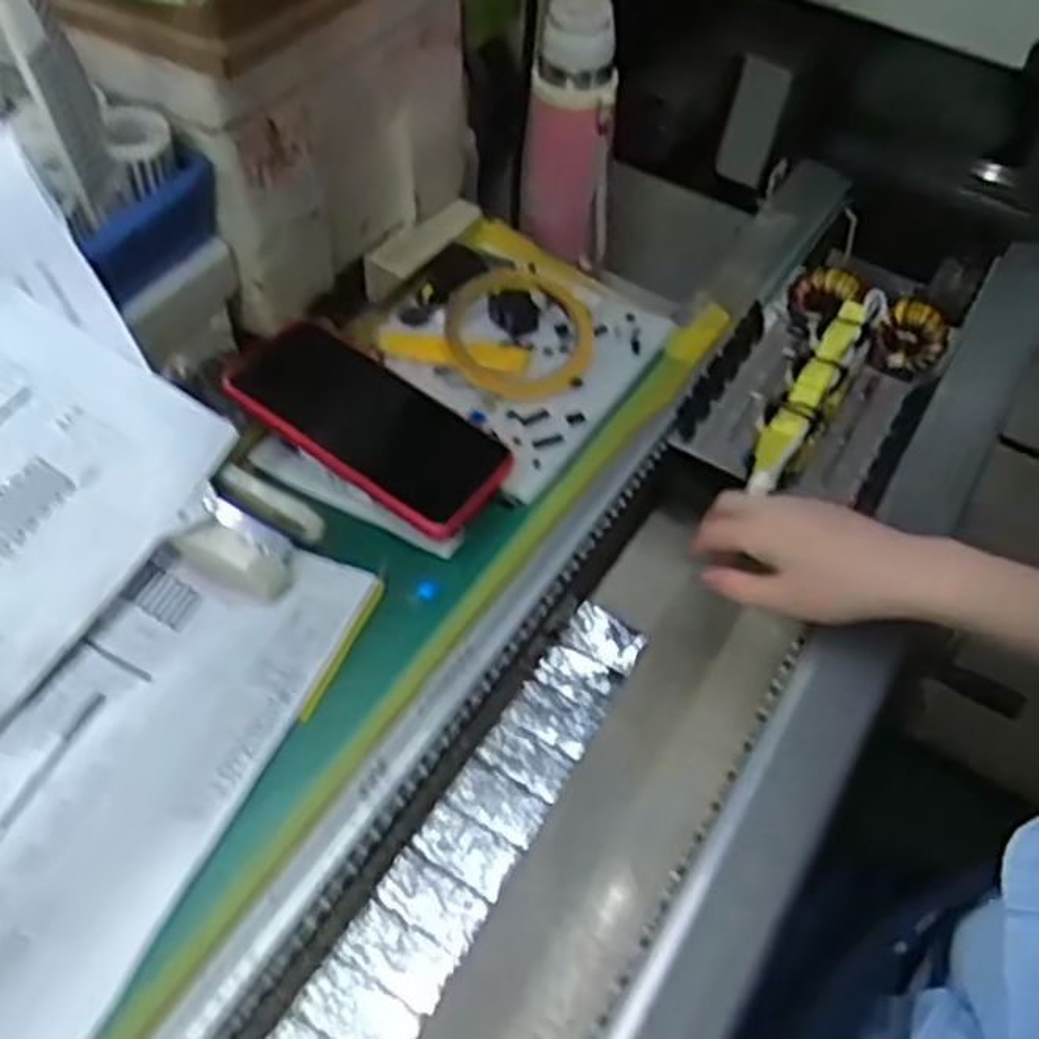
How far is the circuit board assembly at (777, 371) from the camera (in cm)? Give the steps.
Endpoints: (945, 261), (795, 485)
Physical span: about 17.8 cm
Span in pixels = sqrt((945 - 795)^2 + (485 - 261)^2) = 270 px
Focal length: about 960 px
Depth = focal length * physical span / span in pixels = 960 * 17.8 / 270 = 63.3 cm
